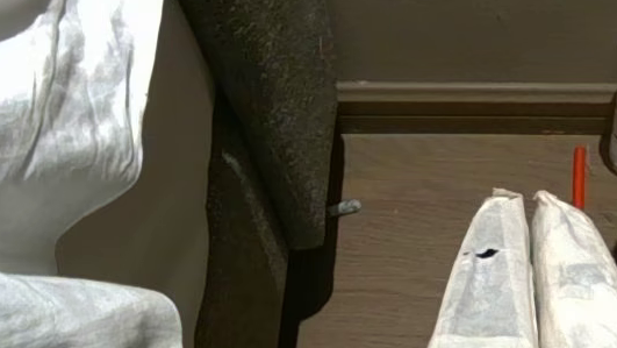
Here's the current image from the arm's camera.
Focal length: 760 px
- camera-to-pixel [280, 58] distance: 609 millimetres
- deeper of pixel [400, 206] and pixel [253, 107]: Pixel [400, 206]
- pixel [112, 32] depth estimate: 332 millimetres
